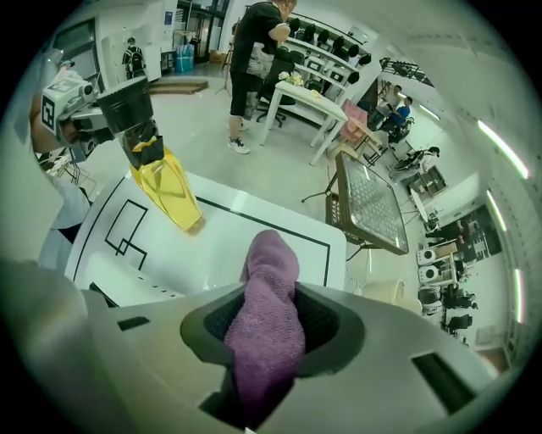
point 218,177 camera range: 47 inches
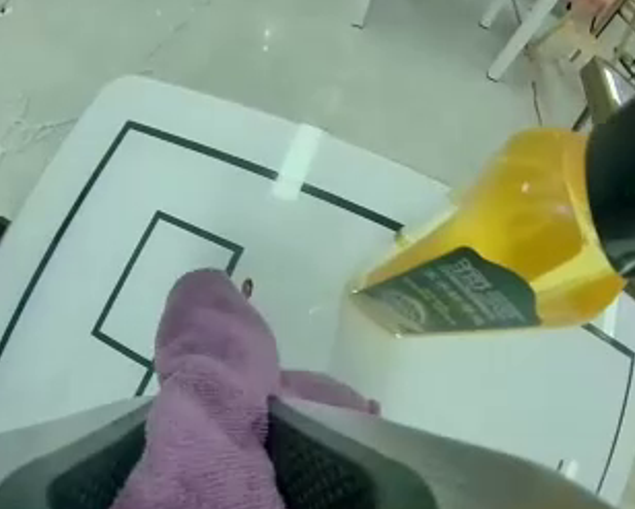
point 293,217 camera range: 8 inches
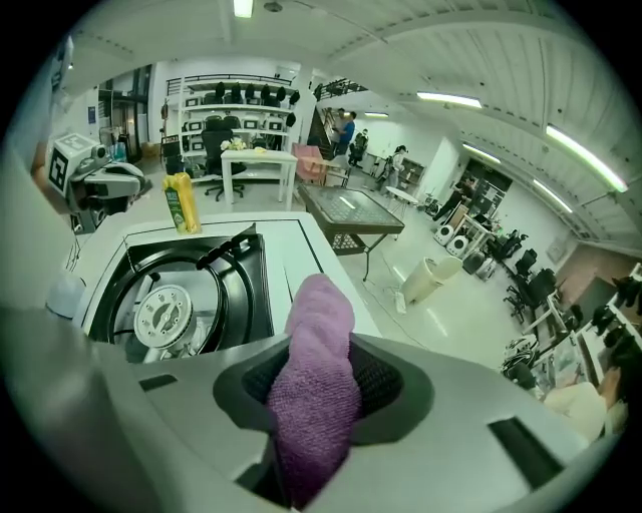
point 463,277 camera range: 80 inches
